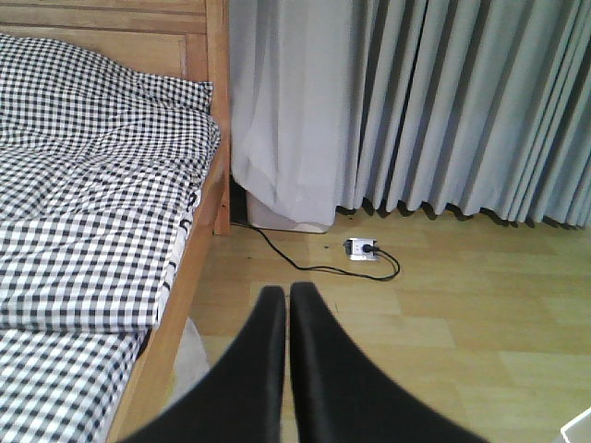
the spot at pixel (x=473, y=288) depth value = 5.3 ft.
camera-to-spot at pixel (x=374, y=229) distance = 6.2 ft.
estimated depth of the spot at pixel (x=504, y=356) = 4.4 ft.
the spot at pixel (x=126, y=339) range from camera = 2.3 ft.
